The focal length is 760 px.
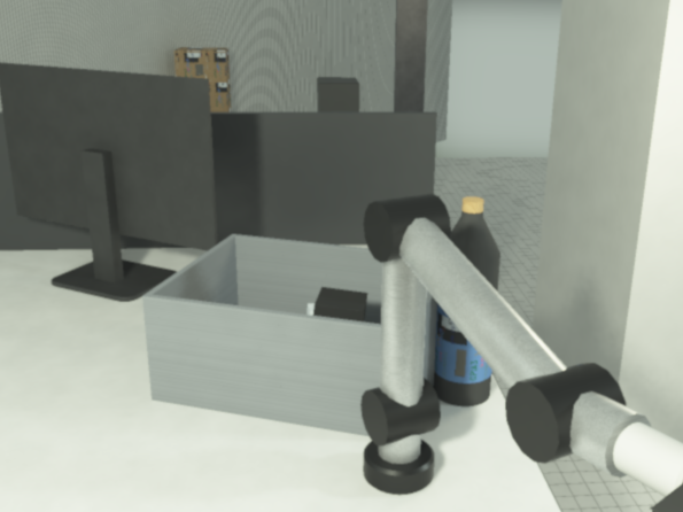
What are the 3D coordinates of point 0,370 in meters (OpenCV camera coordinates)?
(-0.550, 0.184, 1.258)

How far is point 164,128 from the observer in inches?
56.59

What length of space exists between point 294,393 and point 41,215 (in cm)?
86.5

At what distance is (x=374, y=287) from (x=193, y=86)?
0.488 metres

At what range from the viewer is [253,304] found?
55.21 inches

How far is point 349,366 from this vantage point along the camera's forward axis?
3.421 ft

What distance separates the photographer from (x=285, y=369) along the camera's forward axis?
107.6 cm

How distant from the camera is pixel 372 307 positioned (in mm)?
1330

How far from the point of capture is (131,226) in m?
1.553

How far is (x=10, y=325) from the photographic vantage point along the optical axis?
1417mm

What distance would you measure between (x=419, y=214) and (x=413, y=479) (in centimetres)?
33.6

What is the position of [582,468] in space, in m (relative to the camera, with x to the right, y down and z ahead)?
(0.675, 0.596, 2.117)

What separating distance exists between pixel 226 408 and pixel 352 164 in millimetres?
804

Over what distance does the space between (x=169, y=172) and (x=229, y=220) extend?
354 millimetres

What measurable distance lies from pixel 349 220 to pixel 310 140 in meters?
0.215

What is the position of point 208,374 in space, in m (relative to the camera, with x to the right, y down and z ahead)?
(-0.193, 0.173, 1.119)

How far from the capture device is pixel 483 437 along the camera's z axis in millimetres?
1065

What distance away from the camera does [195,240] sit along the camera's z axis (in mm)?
1486
